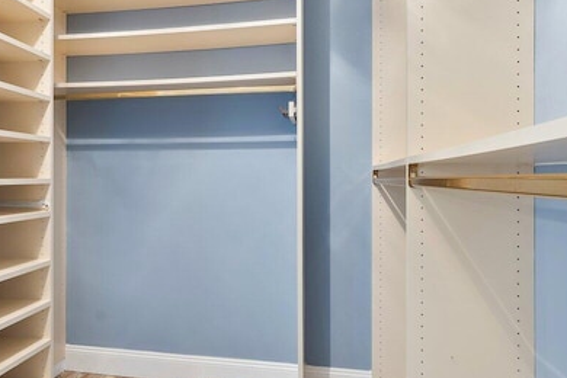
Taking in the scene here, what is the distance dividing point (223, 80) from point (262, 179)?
1.75 feet

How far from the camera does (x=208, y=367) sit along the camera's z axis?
231cm

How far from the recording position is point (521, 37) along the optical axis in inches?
48.1

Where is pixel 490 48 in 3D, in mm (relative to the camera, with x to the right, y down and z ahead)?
(515, -358, 1232)

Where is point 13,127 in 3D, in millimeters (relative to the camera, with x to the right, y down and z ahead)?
(-1131, -259, 1757)

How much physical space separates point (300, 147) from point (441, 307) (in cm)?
90

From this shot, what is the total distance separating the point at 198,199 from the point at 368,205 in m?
0.84

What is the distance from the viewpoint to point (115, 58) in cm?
232

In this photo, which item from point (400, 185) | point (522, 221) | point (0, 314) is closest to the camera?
point (522, 221)

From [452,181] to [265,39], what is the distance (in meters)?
1.39

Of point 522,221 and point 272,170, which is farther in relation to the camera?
point 272,170

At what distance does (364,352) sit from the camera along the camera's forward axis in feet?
7.45

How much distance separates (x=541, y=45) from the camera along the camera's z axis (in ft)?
3.94

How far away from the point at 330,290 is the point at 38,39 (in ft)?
5.69

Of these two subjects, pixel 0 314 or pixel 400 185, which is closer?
pixel 0 314

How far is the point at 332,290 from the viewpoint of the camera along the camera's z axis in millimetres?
2278

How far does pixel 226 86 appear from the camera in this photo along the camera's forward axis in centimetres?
220

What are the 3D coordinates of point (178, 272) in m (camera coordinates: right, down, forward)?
(-0.56, 0.44, 2.33)

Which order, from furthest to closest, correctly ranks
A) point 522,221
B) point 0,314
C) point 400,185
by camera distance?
point 400,185 > point 0,314 > point 522,221

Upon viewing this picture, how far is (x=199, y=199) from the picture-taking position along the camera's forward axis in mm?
2317

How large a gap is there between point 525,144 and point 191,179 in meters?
1.87

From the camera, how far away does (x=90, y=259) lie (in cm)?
236

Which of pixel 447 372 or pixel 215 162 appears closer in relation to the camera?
pixel 447 372
